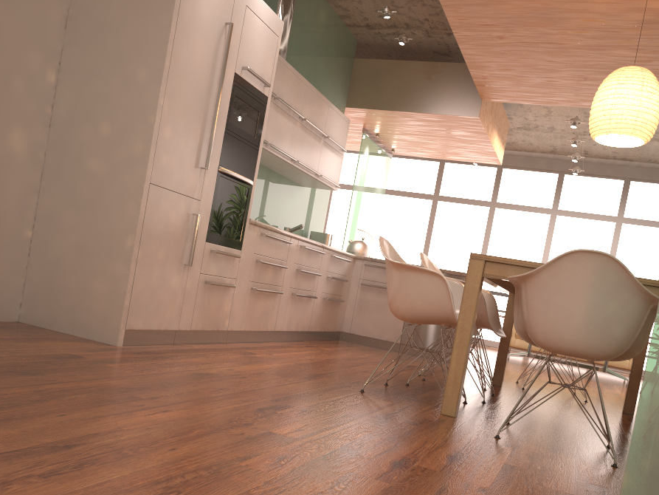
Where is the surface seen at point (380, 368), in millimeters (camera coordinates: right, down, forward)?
(376, 891, 4755)

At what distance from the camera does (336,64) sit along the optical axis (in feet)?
24.3

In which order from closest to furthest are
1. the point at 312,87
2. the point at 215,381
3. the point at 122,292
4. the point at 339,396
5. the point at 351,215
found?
the point at 215,381
the point at 339,396
the point at 122,292
the point at 312,87
the point at 351,215

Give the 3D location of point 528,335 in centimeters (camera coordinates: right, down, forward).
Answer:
(92, 41, 299)

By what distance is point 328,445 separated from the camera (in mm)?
2113

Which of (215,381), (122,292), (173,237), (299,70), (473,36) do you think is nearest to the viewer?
(215,381)

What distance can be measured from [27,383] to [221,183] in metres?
2.22

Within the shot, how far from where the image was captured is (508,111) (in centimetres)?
938

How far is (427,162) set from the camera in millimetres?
11955

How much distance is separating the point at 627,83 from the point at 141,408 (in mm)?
3454

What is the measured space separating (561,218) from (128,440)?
10287 millimetres

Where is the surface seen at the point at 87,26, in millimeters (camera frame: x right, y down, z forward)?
(-1359, -1233, 3808)

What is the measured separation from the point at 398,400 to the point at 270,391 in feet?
2.54

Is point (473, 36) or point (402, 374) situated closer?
point (402, 374)

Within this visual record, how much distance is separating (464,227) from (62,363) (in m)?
9.53

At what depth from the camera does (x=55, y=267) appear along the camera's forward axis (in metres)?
3.71

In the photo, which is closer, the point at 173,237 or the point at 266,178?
the point at 173,237

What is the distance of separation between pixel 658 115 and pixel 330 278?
10.0 ft

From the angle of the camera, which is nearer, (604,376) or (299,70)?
(299,70)

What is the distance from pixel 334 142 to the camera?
656cm

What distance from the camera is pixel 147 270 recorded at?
3649 mm

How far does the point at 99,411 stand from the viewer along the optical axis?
2035 millimetres

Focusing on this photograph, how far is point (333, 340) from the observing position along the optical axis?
6596mm
